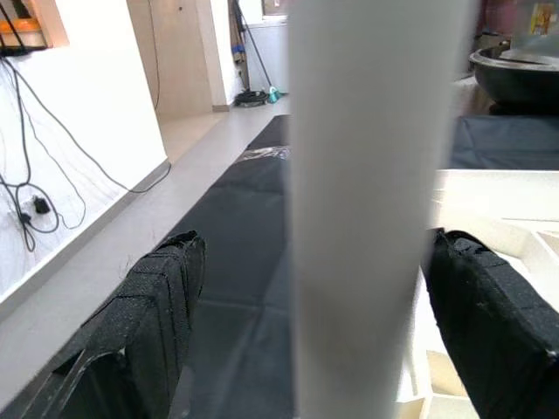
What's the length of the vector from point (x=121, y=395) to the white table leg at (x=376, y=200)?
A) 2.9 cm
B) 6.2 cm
B)
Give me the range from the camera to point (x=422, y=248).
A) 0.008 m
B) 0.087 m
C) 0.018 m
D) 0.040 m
B)
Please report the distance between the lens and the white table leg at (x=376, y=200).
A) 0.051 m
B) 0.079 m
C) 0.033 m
B)
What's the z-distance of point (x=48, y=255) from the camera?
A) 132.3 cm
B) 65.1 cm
A)
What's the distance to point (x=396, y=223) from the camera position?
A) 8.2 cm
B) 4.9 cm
A)
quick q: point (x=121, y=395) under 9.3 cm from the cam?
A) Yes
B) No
A)
